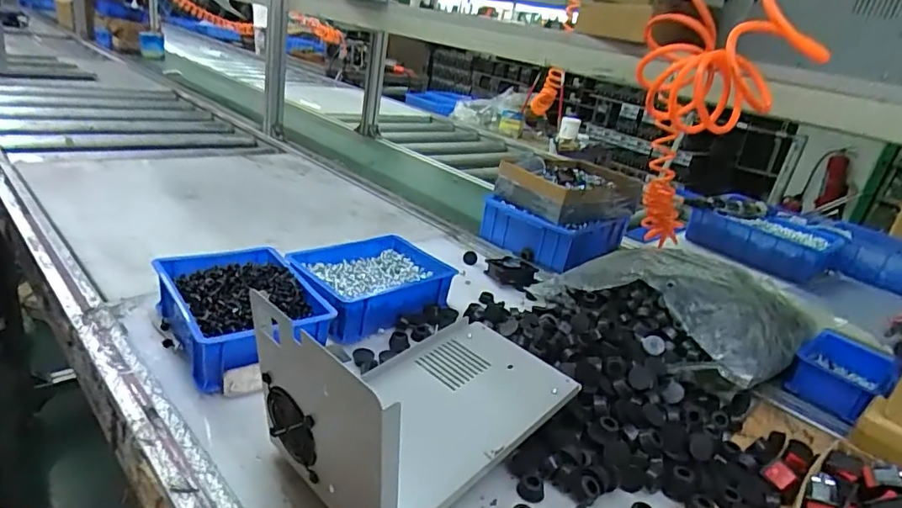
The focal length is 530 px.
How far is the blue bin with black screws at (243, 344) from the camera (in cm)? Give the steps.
Edges: (192, 378), (335, 310)
Physical size ≈ 18.1 cm
Size in the image = √((335 - 192)² + (378 - 310)²) = 158 px
Depth = focal length × physical size / size in the image = 530 × 18.1 / 158 = 60.7 cm
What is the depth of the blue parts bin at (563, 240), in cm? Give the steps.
Edges: (479, 225), (617, 248)
Physical size ≈ 27.7 cm
Size in the image = √((617 - 479)² + (248 - 225)²) = 140 px
Depth = focal length × physical size / size in the image = 530 × 27.7 / 140 = 104.9 cm
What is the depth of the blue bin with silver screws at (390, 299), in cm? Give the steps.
Edges: (331, 326), (458, 272)
Physical size ≈ 19.0 cm
Size in the image = √((458 - 331)² + (326 - 272)²) = 138 px
Depth = focal length × physical size / size in the image = 530 × 19.0 / 138 = 73.0 cm
